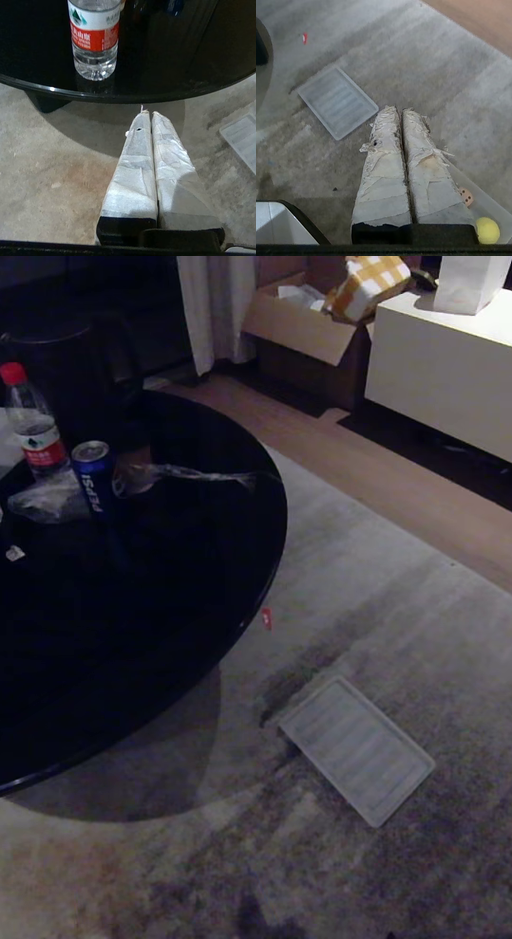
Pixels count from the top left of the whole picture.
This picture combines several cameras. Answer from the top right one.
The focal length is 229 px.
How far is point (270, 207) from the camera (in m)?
0.429
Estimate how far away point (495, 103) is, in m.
0.779
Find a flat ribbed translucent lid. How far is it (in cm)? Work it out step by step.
Position in the image: (338, 101)
Edges: (317, 117), (356, 85)
Span in the image = √((356 − 317)² + (117 − 85)²) = 50 px
Actual span ≈ 18.5 cm
Distance from the camera = focal length × actual span / span in the image = 229 × 18.5 / 50 = 84.7 cm
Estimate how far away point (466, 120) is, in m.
0.758
